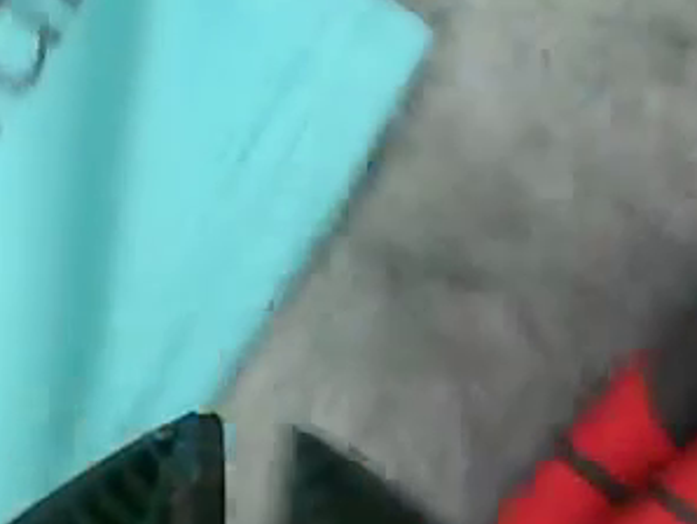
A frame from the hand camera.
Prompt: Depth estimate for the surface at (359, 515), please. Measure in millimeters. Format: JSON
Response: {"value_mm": 113}

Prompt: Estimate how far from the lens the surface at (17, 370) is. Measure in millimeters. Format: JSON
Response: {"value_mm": 189}

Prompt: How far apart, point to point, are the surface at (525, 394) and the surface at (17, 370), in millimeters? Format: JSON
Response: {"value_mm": 101}

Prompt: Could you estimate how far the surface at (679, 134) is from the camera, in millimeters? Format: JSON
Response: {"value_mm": 217}

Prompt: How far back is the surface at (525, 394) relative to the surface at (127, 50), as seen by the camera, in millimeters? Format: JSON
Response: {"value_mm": 34}

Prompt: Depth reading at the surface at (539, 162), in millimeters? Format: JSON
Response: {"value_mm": 210}

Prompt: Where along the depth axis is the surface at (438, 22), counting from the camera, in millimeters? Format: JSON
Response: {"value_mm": 201}

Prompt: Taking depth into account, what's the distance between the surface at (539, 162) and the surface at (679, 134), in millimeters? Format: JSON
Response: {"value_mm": 29}

